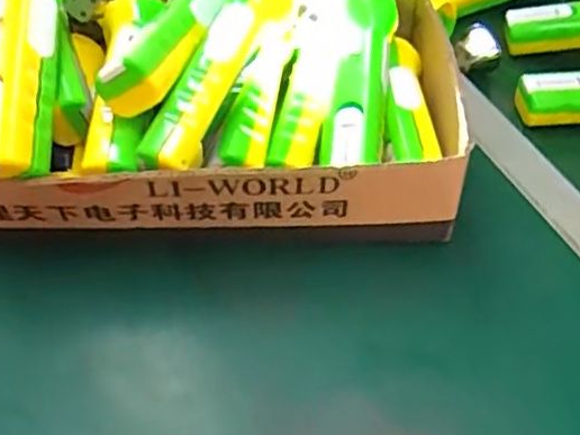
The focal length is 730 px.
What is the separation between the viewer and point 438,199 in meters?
0.47

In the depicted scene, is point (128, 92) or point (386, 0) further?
point (386, 0)

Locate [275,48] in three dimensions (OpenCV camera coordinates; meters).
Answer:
(-0.010, -0.123, 0.533)

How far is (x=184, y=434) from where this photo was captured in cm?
39.8

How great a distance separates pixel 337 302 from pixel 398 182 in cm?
8.4

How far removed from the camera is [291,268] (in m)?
0.47

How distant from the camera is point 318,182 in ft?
1.44

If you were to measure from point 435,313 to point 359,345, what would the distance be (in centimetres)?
5.6

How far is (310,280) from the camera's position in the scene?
468 millimetres

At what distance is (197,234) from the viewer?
0.48 metres

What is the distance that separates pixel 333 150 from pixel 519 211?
132 mm

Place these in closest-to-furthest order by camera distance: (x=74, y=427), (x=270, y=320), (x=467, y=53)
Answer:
(x=74, y=427) → (x=270, y=320) → (x=467, y=53)

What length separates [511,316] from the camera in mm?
459

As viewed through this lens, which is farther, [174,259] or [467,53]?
[467,53]

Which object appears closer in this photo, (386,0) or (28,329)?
(28,329)

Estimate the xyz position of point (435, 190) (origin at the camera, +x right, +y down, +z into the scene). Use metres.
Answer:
(0.093, -0.017, 0.459)

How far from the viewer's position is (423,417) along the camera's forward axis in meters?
0.42

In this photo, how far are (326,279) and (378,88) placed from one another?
5.67 inches

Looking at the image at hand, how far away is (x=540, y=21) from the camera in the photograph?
66.1 centimetres

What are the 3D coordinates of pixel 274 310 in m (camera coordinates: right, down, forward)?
(-0.009, 0.057, 0.450)

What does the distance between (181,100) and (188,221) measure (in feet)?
0.26

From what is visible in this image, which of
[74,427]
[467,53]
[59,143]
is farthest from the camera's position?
[467,53]
